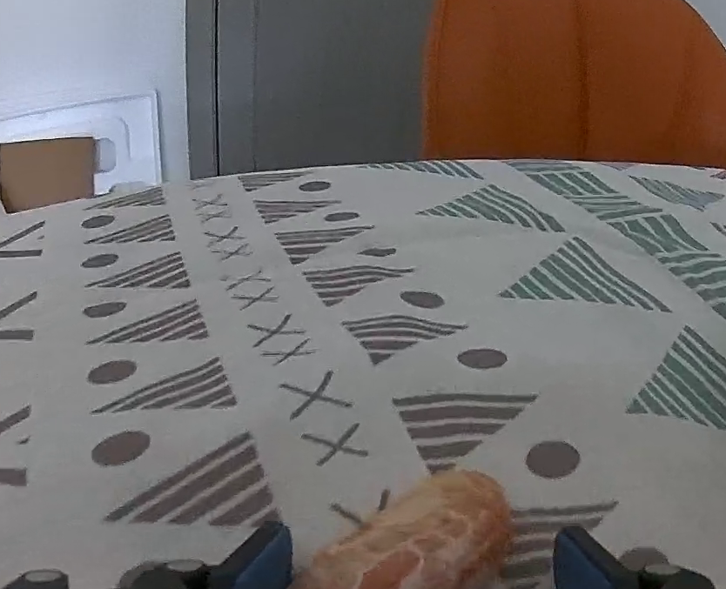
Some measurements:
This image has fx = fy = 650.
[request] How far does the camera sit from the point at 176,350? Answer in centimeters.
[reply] 23.2 centimeters
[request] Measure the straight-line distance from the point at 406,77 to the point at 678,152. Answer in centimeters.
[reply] 98.4 centimeters
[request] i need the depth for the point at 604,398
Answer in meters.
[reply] 0.214 meters
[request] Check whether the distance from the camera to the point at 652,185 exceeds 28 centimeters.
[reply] yes
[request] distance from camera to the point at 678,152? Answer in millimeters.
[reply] 726 millimeters
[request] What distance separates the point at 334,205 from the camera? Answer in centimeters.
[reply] 35.1 centimeters
